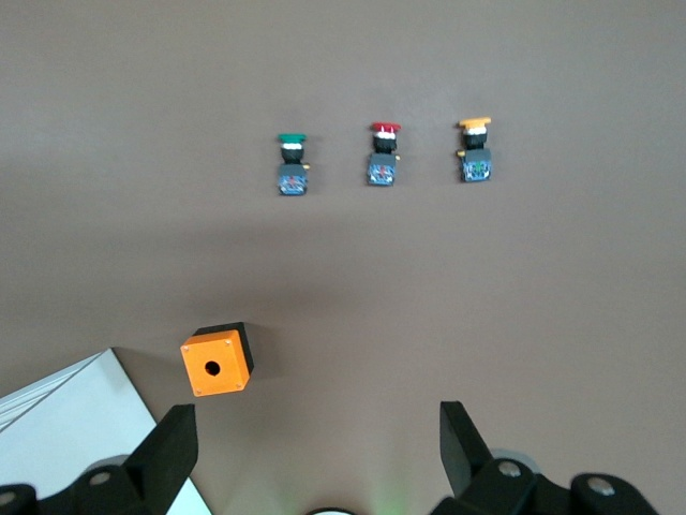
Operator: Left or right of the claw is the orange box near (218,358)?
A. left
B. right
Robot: A
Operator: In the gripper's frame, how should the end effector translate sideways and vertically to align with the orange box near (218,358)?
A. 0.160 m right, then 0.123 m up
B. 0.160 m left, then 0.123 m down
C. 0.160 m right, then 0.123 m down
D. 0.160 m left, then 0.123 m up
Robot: B
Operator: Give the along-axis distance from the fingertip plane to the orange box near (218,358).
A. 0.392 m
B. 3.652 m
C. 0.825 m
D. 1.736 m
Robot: A
